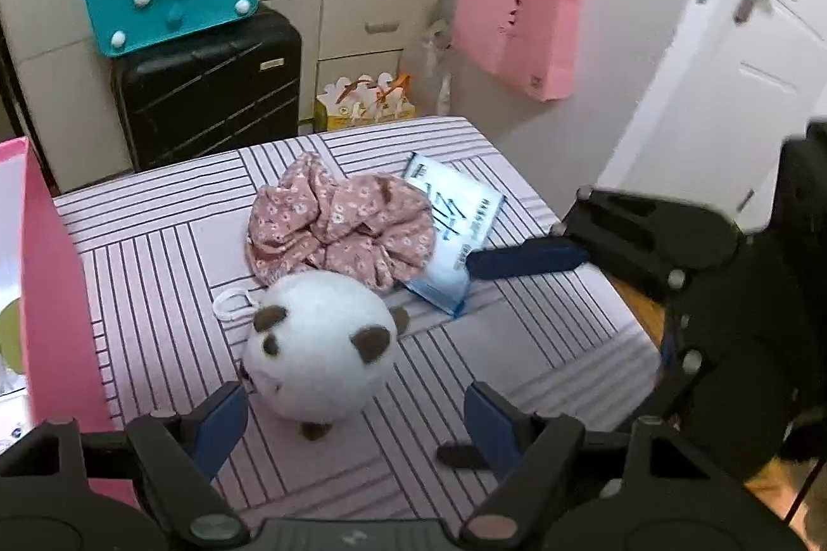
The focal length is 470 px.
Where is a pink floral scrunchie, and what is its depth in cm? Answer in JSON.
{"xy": [340, 232], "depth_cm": 24.8}
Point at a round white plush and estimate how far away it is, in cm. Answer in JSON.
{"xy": [318, 355], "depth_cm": 19.4}
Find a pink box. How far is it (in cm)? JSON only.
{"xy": [55, 295], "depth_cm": 18.7}
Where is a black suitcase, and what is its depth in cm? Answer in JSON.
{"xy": [210, 86], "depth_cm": 74.7}
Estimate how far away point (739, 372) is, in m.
0.12
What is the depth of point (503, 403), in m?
0.12
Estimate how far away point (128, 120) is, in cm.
72.4
